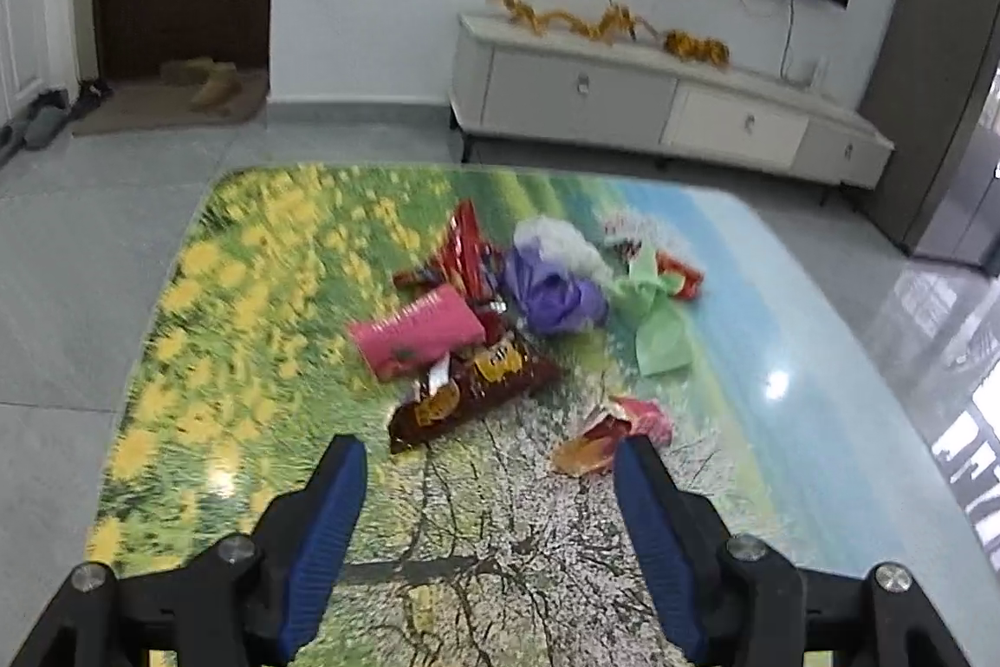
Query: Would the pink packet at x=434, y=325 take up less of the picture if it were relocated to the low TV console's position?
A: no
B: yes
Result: B: yes
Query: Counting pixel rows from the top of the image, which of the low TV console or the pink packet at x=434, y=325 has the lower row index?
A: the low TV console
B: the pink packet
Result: A: the low TV console
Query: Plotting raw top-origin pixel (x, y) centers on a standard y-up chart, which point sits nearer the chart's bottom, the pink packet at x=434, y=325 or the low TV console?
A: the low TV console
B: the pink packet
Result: A: the low TV console
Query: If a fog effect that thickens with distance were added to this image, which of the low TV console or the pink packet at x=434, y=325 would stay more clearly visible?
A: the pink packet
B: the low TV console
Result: A: the pink packet
